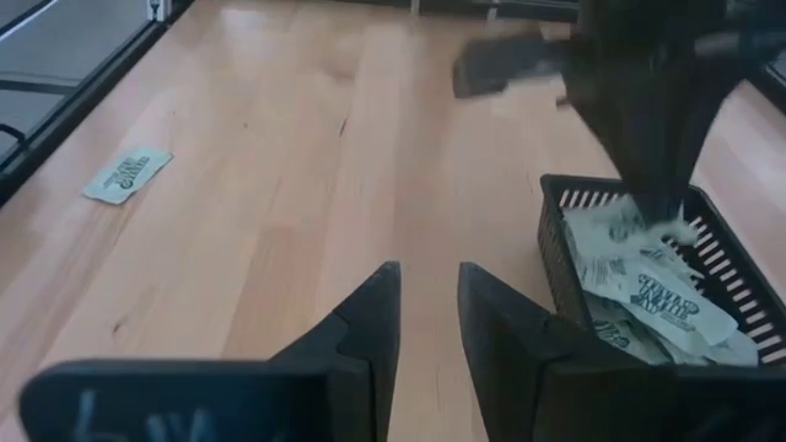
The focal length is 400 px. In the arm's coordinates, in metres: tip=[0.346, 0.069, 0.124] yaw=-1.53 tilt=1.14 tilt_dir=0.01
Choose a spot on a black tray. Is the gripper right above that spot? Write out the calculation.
Black tray: at (735, 287)
Going straight down, the gripper lands at: (400, 436)
Offset right in the image: about 0.195 m
Offset up in the image: about 0.070 m
Image right, in the arm's axes = (cos(yaw), sin(yaw)) = (cos(-1.53), sin(-1.53)) = (0.041, -0.999)
Image up, in the arm's axes = (-sin(yaw), cos(yaw)) = (0.999, 0.041)
Move = offset right * image right + offset up * image up = 0.195 * (0.041, -0.999) + 0.070 * (0.999, 0.041) = (0.078, -0.192) m
New position = tip + move = (0.346, 0.069) + (0.078, -0.192) = (0.424, -0.123) m
Distance to move = sqrt(0.078^2 + (-0.192)^2) = 0.207 m
Lined up (within 0.02 m)? 0.207 >= 0.02, so no
